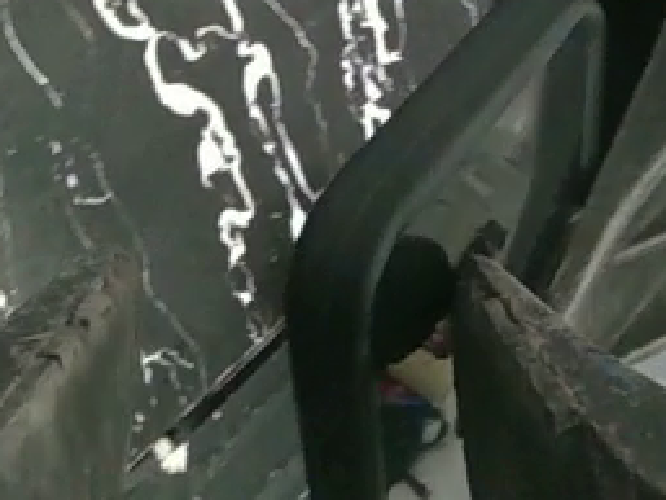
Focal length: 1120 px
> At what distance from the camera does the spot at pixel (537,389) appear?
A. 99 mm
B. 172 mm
A
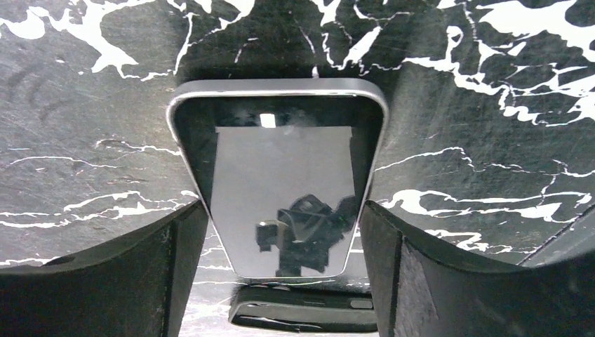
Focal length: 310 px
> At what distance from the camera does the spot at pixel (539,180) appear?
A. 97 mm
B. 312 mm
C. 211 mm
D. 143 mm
D
